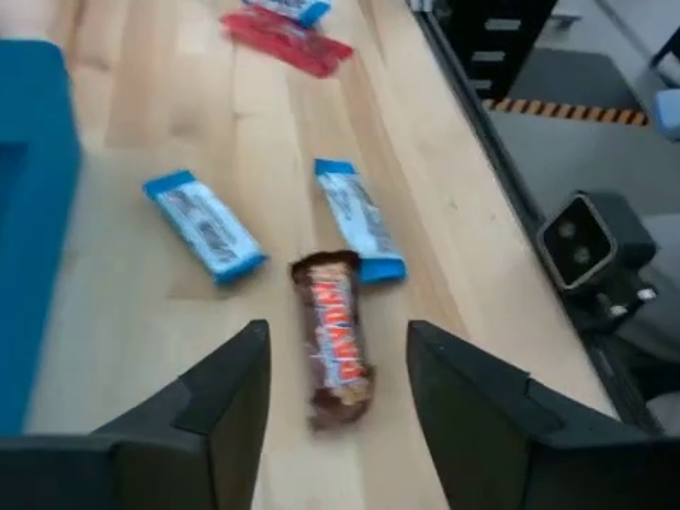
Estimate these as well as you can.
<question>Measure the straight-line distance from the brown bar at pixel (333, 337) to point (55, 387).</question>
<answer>Approximately 13.5 cm</answer>
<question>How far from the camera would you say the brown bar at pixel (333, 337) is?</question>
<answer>Approximately 21.8 cm</answer>
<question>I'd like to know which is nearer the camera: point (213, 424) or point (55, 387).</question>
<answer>Point (213, 424)</answer>
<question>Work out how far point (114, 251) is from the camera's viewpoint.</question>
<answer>Approximately 25.3 cm</answer>
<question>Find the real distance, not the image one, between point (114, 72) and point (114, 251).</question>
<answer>Approximately 17.3 cm</answer>
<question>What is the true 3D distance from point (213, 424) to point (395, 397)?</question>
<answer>Approximately 18.6 cm</answer>
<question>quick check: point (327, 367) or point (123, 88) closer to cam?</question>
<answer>Point (327, 367)</answer>
